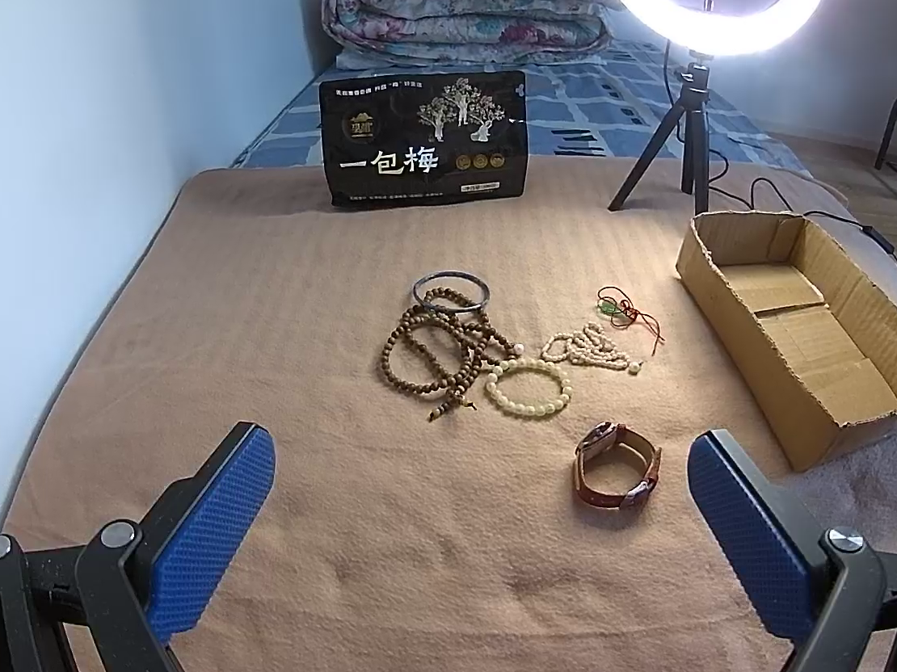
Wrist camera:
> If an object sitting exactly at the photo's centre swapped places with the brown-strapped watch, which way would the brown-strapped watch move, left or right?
Left.
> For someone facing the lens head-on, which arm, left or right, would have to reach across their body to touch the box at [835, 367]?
Right.
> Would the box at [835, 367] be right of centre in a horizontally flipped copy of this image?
No.
